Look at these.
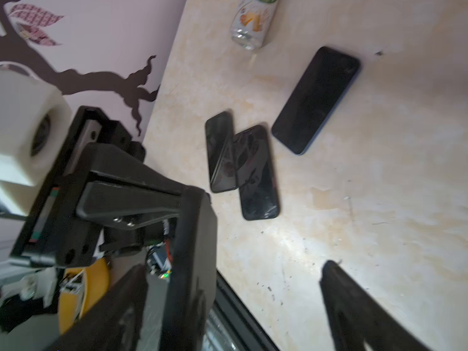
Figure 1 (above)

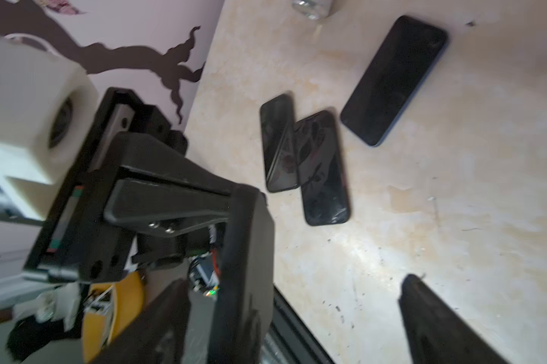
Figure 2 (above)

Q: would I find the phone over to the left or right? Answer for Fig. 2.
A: right
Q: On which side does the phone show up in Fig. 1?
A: right
